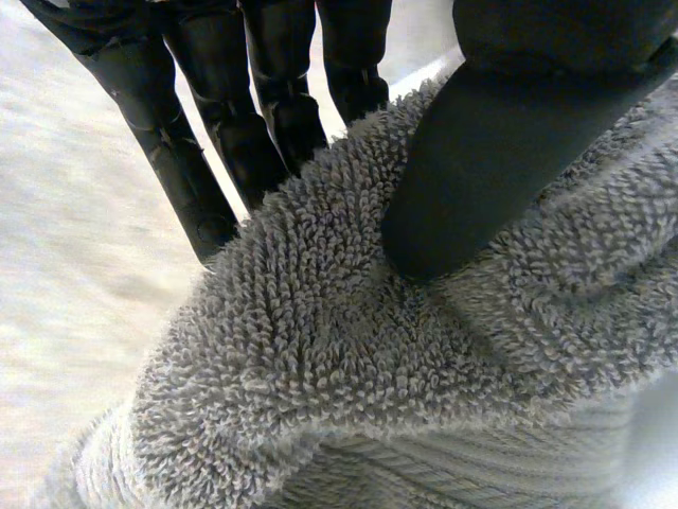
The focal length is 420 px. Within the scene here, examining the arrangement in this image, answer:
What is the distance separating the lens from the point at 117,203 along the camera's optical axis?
0.560 metres

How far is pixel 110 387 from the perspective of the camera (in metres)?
0.528

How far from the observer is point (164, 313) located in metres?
0.582

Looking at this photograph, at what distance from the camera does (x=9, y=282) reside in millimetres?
475

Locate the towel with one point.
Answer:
(351, 362)

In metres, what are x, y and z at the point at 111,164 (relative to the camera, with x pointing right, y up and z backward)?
(-0.310, 0.127, -0.562)

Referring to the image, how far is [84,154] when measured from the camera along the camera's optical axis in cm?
54.2

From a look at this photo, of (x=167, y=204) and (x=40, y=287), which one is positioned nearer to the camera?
(x=40, y=287)

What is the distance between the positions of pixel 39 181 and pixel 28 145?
0.045m

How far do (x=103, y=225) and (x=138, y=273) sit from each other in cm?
7.6

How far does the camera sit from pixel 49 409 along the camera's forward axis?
0.484m

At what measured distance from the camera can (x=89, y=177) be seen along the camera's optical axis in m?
0.542

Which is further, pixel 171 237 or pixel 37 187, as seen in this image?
pixel 171 237

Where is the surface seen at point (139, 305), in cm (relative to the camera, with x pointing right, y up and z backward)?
(-27.3, -6.5, -56.2)

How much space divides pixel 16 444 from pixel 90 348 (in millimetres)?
121

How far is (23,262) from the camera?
0.487m

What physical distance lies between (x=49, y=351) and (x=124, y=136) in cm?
29.8
